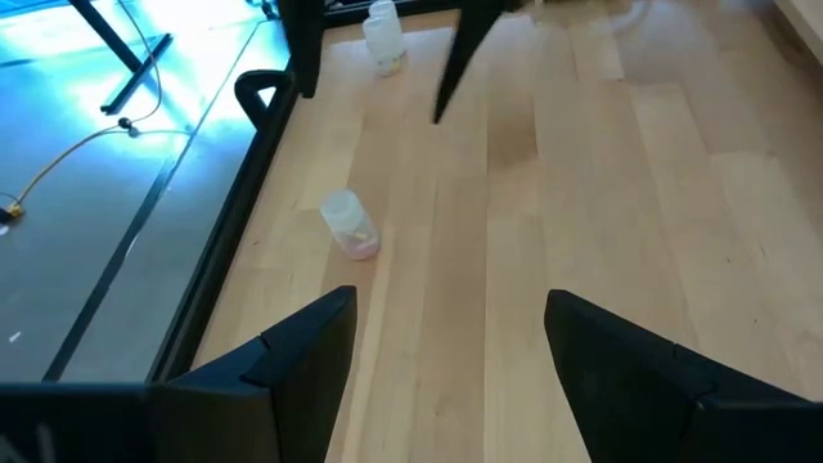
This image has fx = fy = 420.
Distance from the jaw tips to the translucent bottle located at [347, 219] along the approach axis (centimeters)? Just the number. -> 21.7
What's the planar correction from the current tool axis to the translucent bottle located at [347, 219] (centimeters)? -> left 6.4, down 4.5
